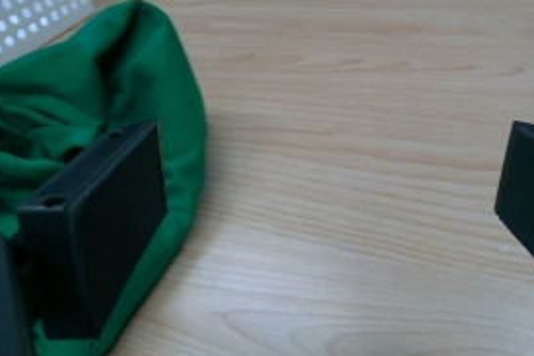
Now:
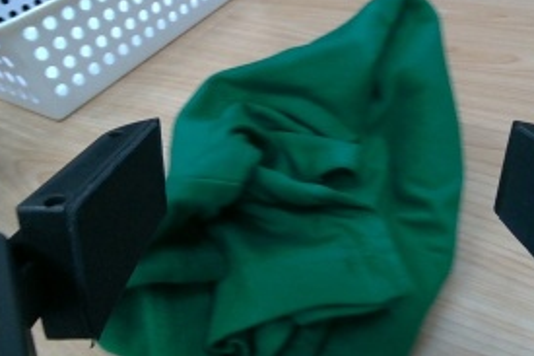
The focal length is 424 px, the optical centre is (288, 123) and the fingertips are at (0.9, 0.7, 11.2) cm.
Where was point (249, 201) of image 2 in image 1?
out of view
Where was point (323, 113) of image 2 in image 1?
[67, 106]
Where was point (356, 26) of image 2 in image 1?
[84, 31]
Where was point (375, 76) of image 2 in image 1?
[111, 72]
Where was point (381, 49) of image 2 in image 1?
[108, 48]
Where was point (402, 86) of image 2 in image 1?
[139, 78]
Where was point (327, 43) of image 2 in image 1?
[59, 46]
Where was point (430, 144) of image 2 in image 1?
[169, 124]
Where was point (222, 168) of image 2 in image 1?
out of view
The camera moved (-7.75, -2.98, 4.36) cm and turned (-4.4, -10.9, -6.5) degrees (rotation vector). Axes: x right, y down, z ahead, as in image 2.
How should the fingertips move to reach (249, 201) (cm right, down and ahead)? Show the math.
Match in image 1: out of view, so can't triangulate
Estimated depth ≈ 15.1 cm
Right of the camera = (x − centre x) × depth / focal length = (249 − 288) × 15.1 / 424 = -1.4 cm
Down from the camera = (y − centre y) × depth / focal length = (201 − 123) × 15.1 / 424 = 2.8 cm
From the fingertips = (right, down, depth) − fingertips = (-1.4, 2.8, 15.1) − (0.9, 0.7, 11.2) = (-2.3, 2.1, 3.9) cm
Would closing now pinch that exact spot? no
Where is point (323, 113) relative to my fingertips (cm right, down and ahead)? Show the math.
Match in image 1: (67, 106)
Lens distortion: small
Corrected for the turn = (67, 106) rotated by (4.4, 10.9, 6.5) degrees = (165, 57)
Disparity in x = 165 − 323 = -158 px
Pixels from centre = 165 − 288 = -123 px
Depth = (focal length × move right − pixels from centre × move ahead) / disparity = (424 × (-7.75) − (-123) × 4.36) / (-158) = (-3286 − (-536.28)) / (-158) = -2749.72 / (-158) = 17.4 cm
Right of the camera = (x − centre x) × depth / focal length = (323 − 288) × 17.4 / 424 = 1.4 cm
Down from the camera = (y − centre y) × depth / focal length = (113 − 123) × 17.4 / 424 = -0.4 cm
From the fingertips = (right, down, depth) − fingertips = (1.4, -0.4, 17.4) − (0.9, 0.7, 11.2) = (0.5, -1.1, 6.2) cm
Would closing now pinch that exact spot? no
